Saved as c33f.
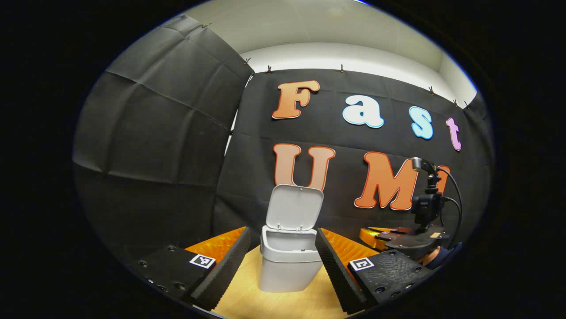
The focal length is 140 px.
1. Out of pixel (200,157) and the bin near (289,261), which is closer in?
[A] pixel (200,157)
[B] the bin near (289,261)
[B] the bin near (289,261)
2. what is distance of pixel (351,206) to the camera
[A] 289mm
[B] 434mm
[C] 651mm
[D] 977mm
[C] 651mm
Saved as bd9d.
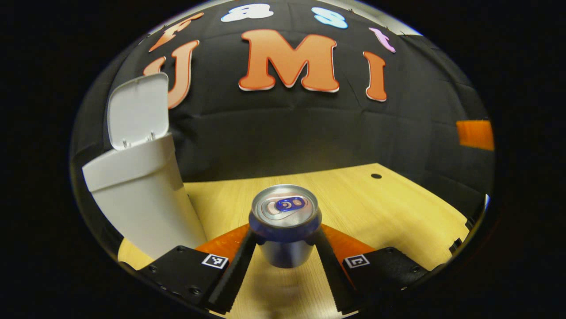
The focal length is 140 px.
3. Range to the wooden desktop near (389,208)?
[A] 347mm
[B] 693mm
[A] 347mm
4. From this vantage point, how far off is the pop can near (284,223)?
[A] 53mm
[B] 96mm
[B] 96mm
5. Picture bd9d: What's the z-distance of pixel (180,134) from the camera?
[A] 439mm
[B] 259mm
[A] 439mm
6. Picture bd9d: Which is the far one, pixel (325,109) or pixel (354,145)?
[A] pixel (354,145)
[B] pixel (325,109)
[A] pixel (354,145)
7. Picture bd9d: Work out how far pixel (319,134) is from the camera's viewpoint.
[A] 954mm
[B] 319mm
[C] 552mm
[C] 552mm
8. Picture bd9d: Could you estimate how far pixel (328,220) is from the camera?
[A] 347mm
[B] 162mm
[A] 347mm
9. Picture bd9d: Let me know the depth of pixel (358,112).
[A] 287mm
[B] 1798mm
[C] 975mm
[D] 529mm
[D] 529mm
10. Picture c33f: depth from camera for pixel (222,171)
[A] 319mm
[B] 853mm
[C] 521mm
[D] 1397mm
[B] 853mm
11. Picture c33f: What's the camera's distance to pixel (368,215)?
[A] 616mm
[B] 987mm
[A] 616mm
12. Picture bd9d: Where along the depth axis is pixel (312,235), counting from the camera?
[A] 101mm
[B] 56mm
[A] 101mm
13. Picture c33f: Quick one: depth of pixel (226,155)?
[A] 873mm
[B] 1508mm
[A] 873mm
